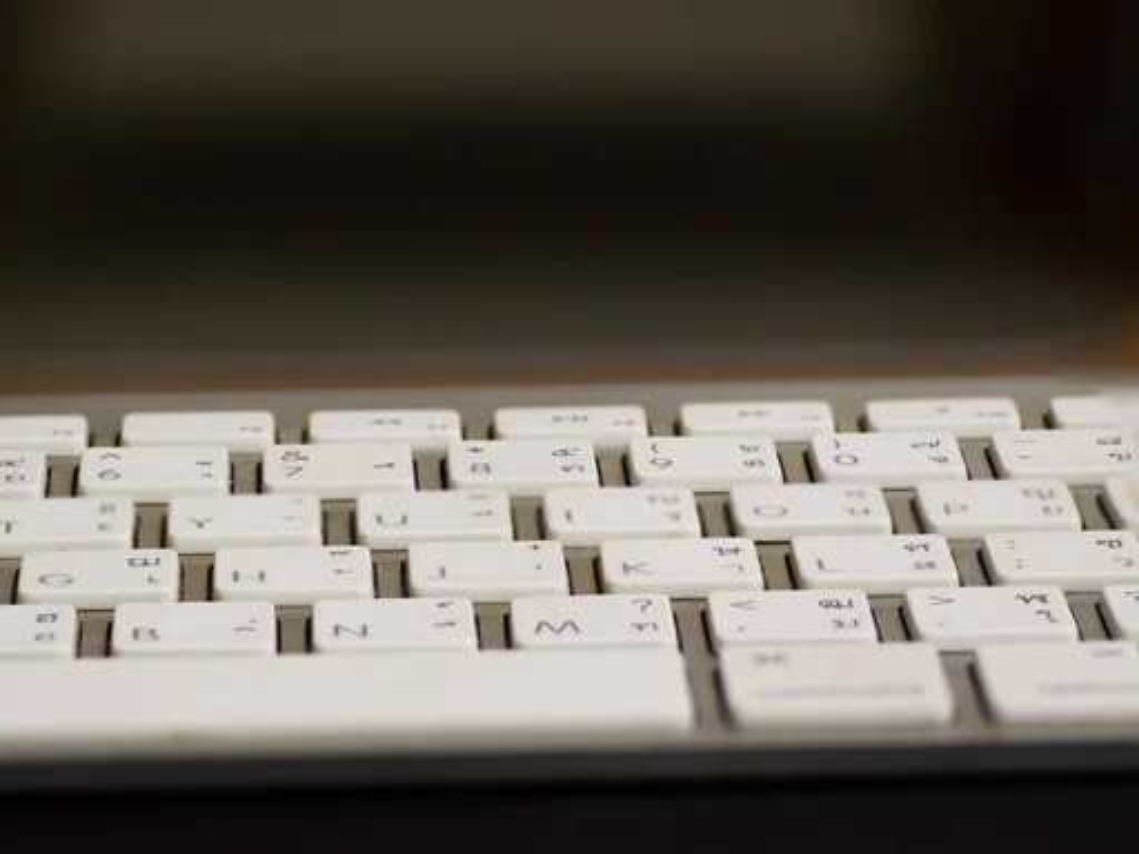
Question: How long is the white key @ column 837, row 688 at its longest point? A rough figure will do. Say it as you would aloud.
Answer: Two centimetres

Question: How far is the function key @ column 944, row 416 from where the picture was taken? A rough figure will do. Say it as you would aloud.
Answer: Twenty-five centimetres

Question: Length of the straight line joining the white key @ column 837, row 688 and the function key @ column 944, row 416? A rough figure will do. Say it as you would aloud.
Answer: Four centimetres

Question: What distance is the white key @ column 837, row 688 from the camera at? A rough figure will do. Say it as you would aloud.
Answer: Twenty-one centimetres

